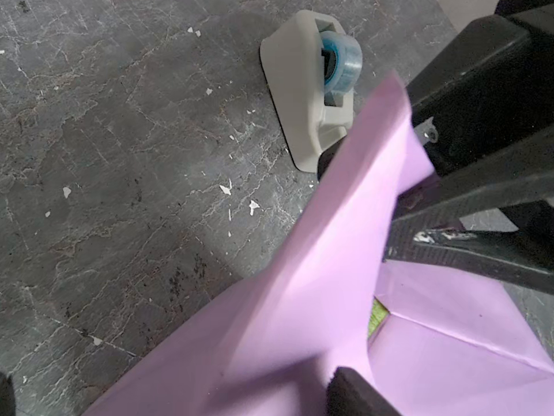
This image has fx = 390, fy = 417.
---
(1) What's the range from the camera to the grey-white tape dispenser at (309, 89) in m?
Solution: 0.311m.
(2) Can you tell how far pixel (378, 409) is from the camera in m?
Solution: 0.088m.
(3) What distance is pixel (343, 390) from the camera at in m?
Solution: 0.096m.
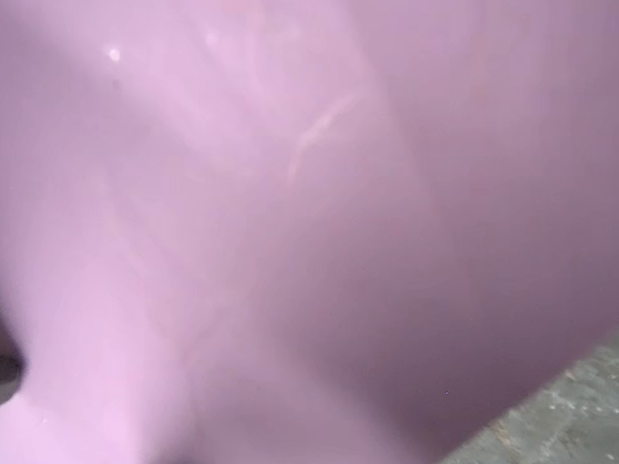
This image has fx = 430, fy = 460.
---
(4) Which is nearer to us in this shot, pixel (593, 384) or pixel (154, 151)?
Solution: Pixel (154, 151).
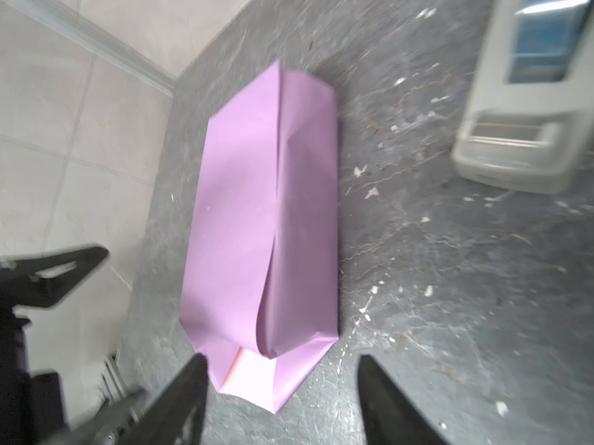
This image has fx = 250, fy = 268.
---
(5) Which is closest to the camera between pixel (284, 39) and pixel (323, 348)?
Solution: Pixel (323, 348).
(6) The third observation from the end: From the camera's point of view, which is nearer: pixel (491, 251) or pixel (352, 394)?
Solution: Pixel (352, 394).
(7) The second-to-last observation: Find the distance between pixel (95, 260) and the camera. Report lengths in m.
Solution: 0.061m.
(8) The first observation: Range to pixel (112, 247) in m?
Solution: 0.208m.
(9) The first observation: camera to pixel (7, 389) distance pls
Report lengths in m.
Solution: 0.082m.
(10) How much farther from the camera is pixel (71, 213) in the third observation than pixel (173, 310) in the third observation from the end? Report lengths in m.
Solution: 0.345m.
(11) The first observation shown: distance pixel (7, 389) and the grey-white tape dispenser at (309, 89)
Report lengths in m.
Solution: 0.276m.
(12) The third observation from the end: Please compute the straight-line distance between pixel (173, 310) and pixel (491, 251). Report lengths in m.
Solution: 0.152m.
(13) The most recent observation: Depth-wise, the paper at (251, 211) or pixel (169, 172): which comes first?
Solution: The paper at (251, 211).
